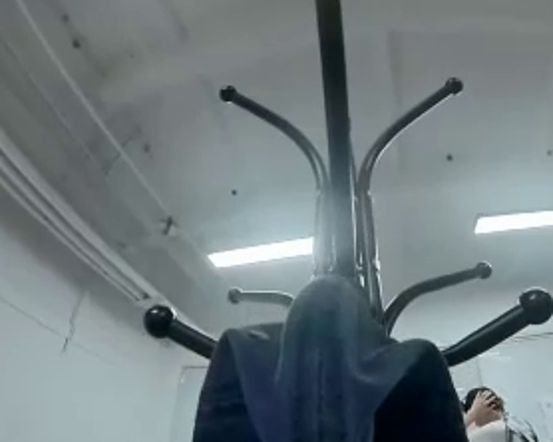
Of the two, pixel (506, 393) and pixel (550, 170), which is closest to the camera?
pixel (506, 393)

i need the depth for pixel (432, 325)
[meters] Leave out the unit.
2.90

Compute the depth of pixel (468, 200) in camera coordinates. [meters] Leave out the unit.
2.98

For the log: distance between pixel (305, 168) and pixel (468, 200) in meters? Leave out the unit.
1.82

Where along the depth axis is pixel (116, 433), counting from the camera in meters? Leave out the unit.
2.33

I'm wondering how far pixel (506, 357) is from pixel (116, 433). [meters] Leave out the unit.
4.11

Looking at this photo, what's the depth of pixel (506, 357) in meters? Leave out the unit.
2.34

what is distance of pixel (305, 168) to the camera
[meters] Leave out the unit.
3.06

